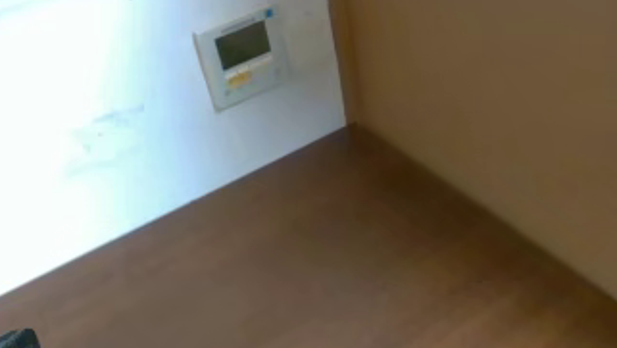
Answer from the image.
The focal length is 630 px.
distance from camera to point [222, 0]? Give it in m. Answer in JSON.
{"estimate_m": 0.867}
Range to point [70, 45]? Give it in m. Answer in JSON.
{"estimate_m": 0.794}
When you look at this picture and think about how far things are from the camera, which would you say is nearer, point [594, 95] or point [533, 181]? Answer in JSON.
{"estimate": "point [594, 95]"}
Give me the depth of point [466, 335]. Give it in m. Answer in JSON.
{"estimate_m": 0.710}
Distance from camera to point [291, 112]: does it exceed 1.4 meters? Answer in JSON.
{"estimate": false}
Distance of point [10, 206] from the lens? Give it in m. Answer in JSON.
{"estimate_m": 0.852}
